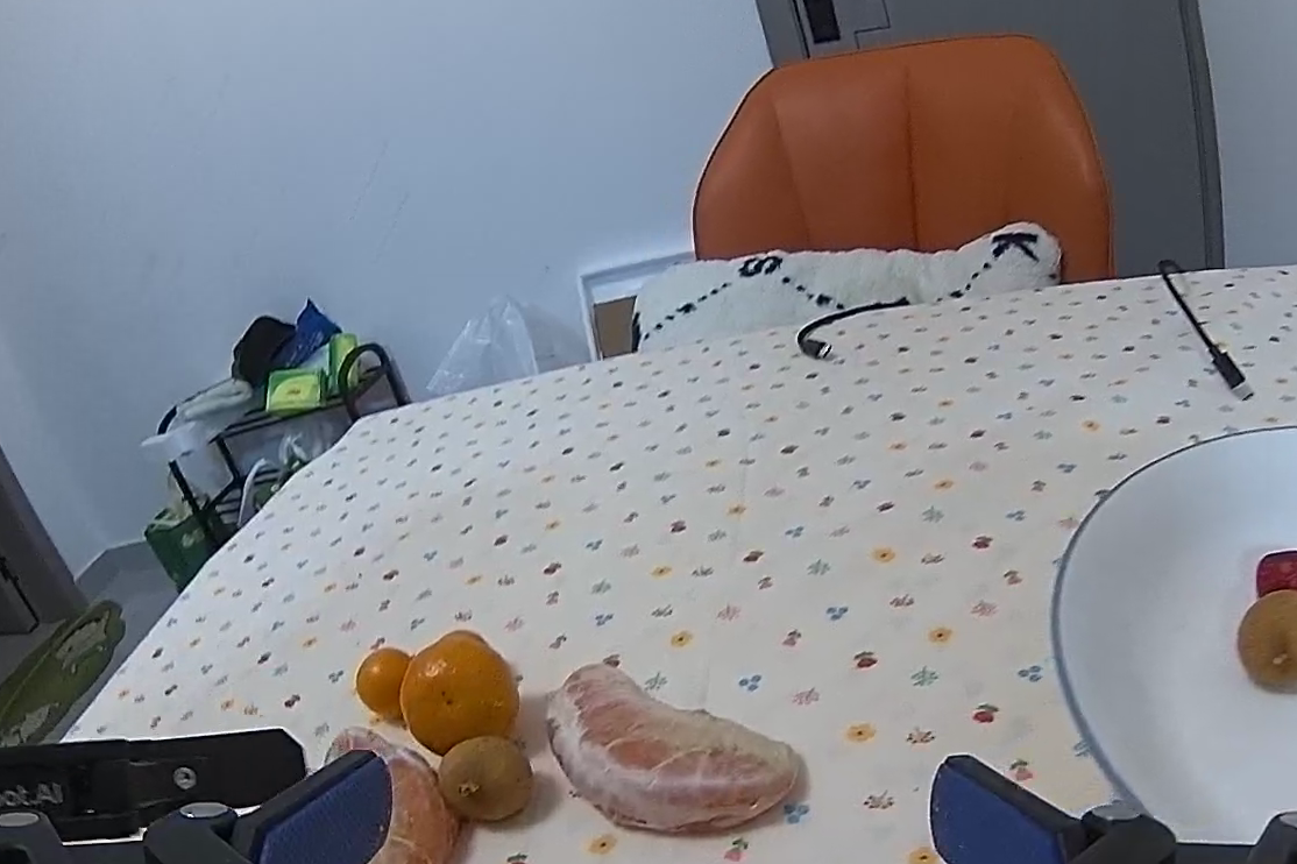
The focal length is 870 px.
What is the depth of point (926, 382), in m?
0.435
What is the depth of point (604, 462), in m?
0.455
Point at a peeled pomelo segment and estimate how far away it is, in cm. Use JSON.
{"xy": [647, 763], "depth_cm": 23.3}
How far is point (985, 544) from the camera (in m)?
0.308
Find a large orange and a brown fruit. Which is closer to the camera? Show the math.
Large orange: pixel (460, 695), depth ≈ 26.7 cm
Brown fruit: pixel (1282, 637), depth ≈ 19.2 cm
Depths: 19.2 < 26.7
Answer: brown fruit
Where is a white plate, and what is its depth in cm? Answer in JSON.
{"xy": [1153, 589], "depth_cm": 23.2}
